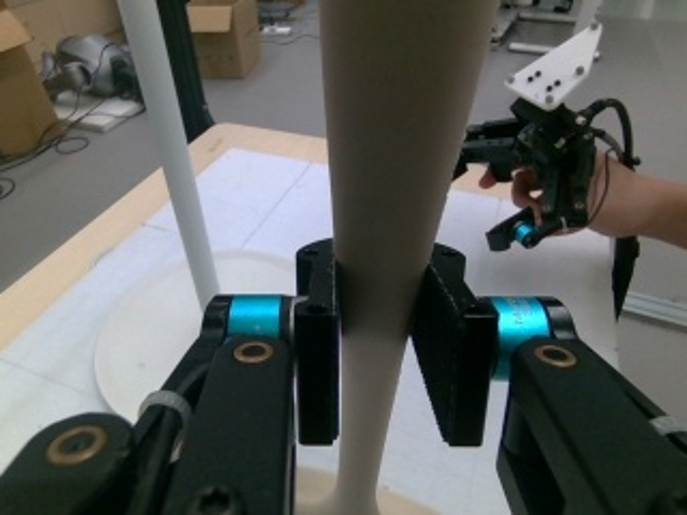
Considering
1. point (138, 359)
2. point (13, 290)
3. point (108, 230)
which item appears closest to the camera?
point (138, 359)

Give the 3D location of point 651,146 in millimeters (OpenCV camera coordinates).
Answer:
(1260, -453, 1928)

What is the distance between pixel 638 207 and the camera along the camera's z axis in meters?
0.395

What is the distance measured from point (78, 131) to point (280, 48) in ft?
4.349

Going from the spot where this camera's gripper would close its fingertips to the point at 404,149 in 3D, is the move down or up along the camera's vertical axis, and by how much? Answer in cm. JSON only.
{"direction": "up", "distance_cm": 2.3}

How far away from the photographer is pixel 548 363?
0.067 m

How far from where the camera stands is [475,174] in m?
0.624

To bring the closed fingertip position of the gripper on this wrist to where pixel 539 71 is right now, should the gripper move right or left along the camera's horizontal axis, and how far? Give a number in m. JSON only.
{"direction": "right", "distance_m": 0.141}

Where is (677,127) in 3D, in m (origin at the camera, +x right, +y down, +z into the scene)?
(1.455, -0.567, 2.056)

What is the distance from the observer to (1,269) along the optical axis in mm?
1387

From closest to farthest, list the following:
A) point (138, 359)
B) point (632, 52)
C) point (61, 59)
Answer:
point (138, 359) < point (61, 59) < point (632, 52)

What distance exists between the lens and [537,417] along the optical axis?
0.062 m

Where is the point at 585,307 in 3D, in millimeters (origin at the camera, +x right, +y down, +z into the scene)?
(228, 48, 444)

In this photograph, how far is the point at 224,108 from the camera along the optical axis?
2189 mm

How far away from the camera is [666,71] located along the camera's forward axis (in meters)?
2.539

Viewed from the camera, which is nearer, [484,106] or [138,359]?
[138,359]

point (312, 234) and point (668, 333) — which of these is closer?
point (312, 234)

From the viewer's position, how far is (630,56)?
273.3 centimetres

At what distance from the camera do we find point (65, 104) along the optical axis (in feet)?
7.056

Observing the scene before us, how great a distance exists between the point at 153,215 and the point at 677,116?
95.10 inches

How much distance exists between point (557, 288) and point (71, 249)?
52.3 cm

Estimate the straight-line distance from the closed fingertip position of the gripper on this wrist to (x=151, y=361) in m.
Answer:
0.325

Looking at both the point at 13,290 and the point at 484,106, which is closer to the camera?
the point at 13,290

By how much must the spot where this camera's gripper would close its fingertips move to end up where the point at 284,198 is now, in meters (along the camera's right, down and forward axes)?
(-0.080, -0.081, 0.464)

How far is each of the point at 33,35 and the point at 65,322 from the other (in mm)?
2579

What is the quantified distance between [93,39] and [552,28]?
277.1 cm

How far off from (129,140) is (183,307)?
1.829 meters
